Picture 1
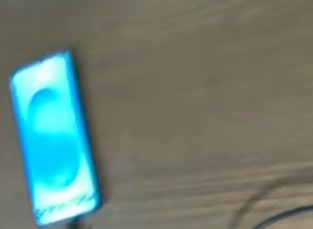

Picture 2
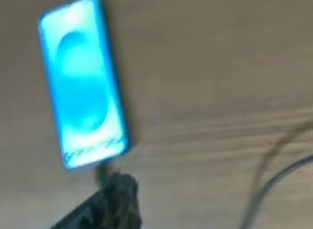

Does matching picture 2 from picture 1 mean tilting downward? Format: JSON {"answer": "yes"}
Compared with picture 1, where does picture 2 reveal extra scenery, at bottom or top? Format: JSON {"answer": "bottom"}
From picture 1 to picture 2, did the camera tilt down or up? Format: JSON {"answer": "down"}
